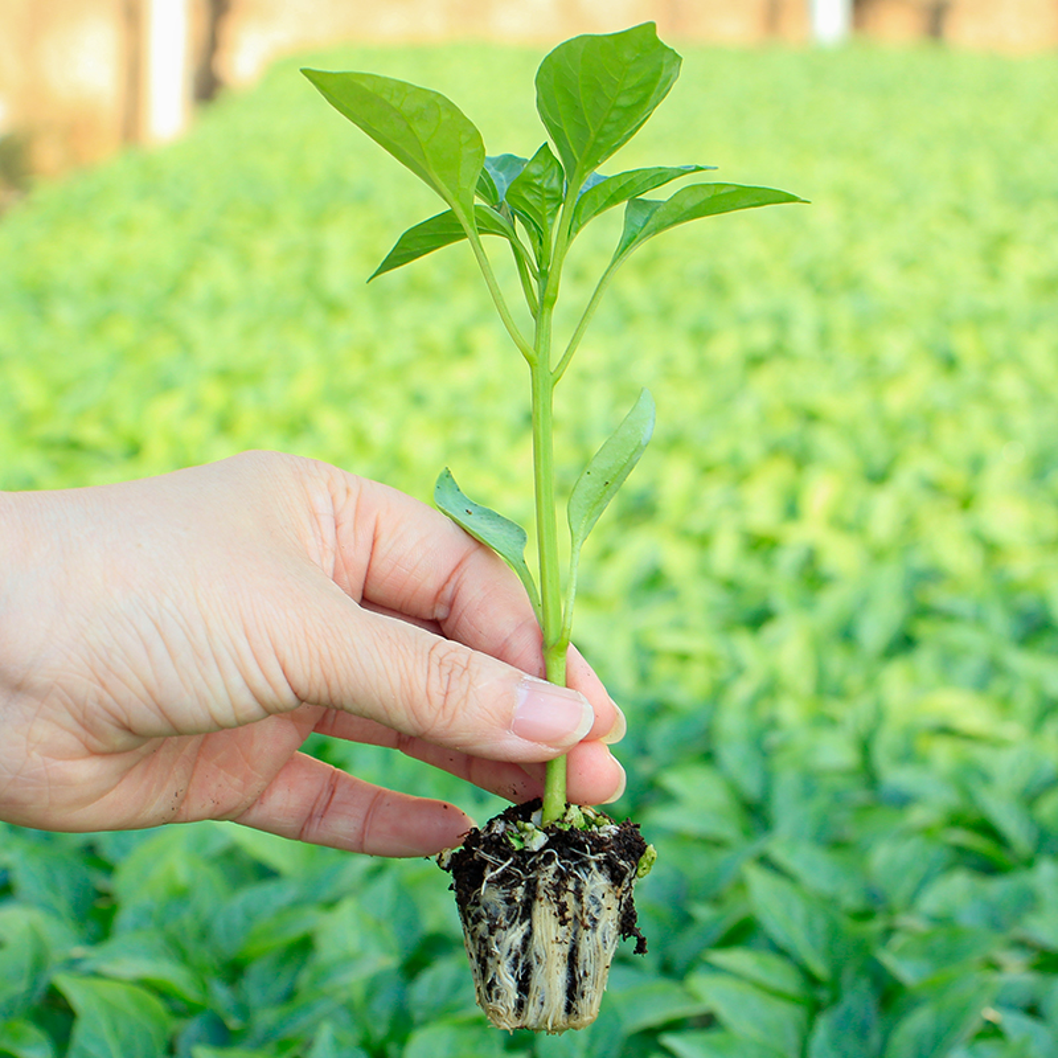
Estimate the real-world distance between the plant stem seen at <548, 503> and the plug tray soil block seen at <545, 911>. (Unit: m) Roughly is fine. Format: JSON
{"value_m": 0.09}
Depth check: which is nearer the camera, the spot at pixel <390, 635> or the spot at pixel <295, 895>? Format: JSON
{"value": "spot at pixel <390, 635>"}
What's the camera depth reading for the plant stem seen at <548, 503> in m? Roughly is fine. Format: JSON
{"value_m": 0.33}
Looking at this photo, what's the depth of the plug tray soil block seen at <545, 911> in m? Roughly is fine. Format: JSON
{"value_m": 0.33}
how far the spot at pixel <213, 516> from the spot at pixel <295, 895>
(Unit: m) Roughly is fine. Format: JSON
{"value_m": 0.19}
